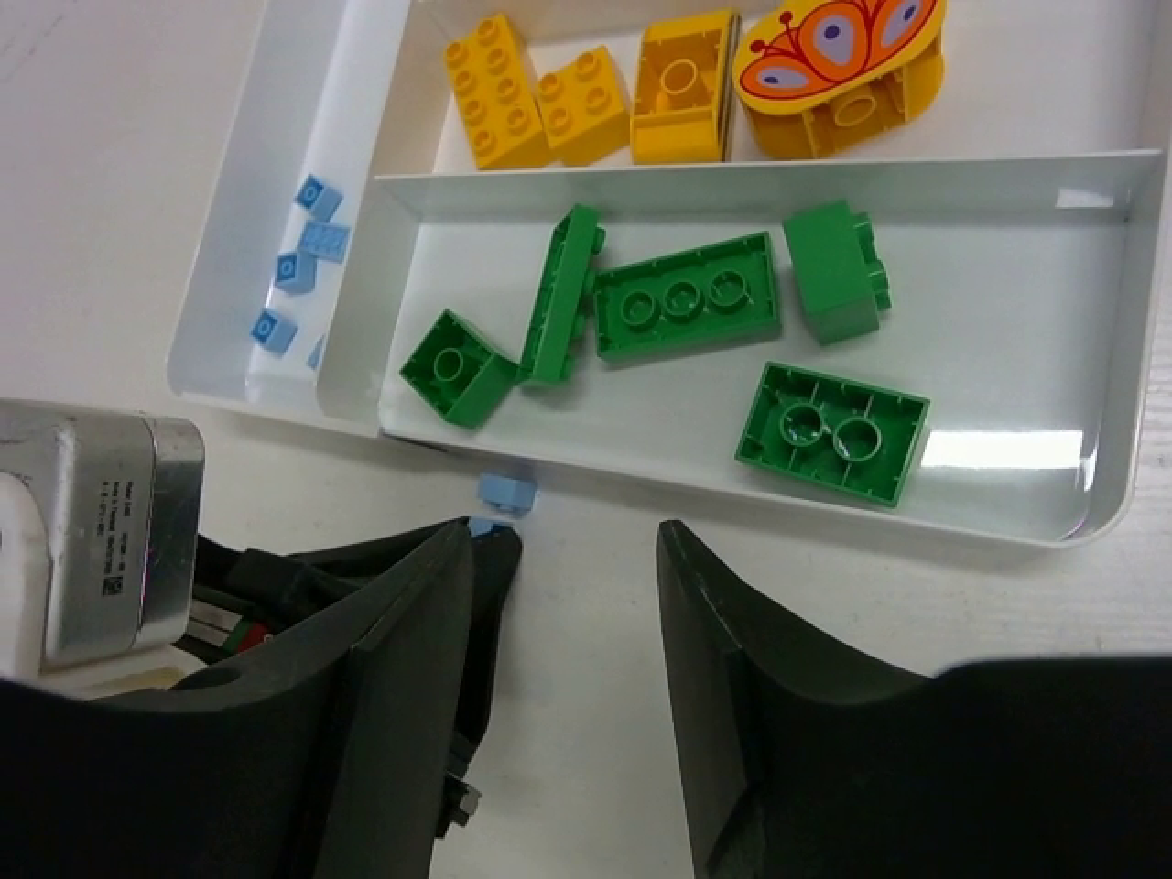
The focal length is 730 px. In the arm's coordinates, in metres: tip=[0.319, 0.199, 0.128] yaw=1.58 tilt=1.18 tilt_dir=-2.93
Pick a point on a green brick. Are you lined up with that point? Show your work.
Green brick: at (839, 434)
Where the gripper would land if lowered straight down: (715, 574)
Offset right in the image: about 0.046 m
Offset up in the image: about 0.037 m
Image right, in the arm's axes = (cos(yaw), sin(yaw)) = (cos(1.58), sin(1.58)) = (-0.009, 1.000)
Image up, in the arm's axes = (-sin(yaw), cos(yaw)) = (-1.000, -0.009)
Move = offset right * image right + offset up * image up = 0.046 * (-0.009, 1.000) + 0.037 * (-1.000, -0.009) = (-0.037, 0.046) m
Target = tip + move = (0.319, 0.199) + (-0.037, 0.046) = (0.282, 0.245) m
Distance to move = sqrt((-0.037)^2 + 0.046^2) = 0.059 m
Lined up (within 0.02 m)? 0.059 >= 0.02, so no
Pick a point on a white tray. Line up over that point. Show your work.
White tray: at (1015, 206)
Where the gripper would land if lowered straight down: (715, 574)
Offset right in the image: about 0.102 m
Offset up in the image: about 0.102 m
Image right, in the arm's axes = (cos(yaw), sin(yaw)) = (cos(1.58), sin(1.58)) = (-0.009, 1.000)
Image up, in the arm's axes = (-sin(yaw), cos(yaw)) = (-1.000, -0.009)
Move = offset right * image right + offset up * image up = 0.102 * (-0.009, 1.000) + 0.102 * (-1.000, -0.009) = (-0.103, 0.101) m
Target = tip + move = (0.319, 0.199) + (-0.103, 0.101) = (0.216, 0.300) m
Distance to move = sqrt((-0.103)^2 + 0.101^2) = 0.144 m
Lined up already (within 0.02 m)? 0.144 >= 0.02, so no
